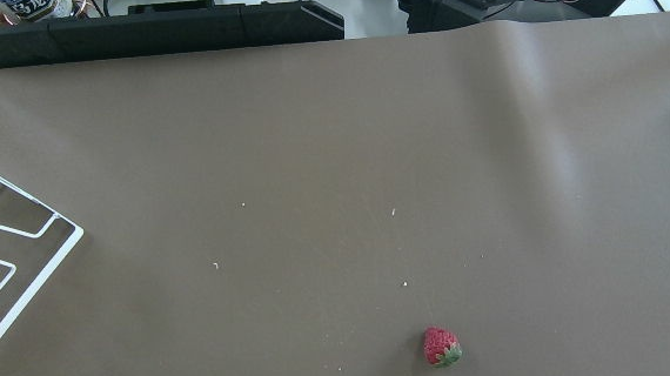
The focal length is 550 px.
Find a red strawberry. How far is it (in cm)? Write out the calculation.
Pixel: (442, 351)
Edges: (423, 347), (460, 347)
Size in the image = 460 - 423 = 37 px
Real size ≈ 3.2 cm
Distance = focal length * real size / size in the image = 550 * 3.2 / 37 = 47.6 cm
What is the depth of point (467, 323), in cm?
51.0
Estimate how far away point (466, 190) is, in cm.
55.4
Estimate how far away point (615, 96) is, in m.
0.60
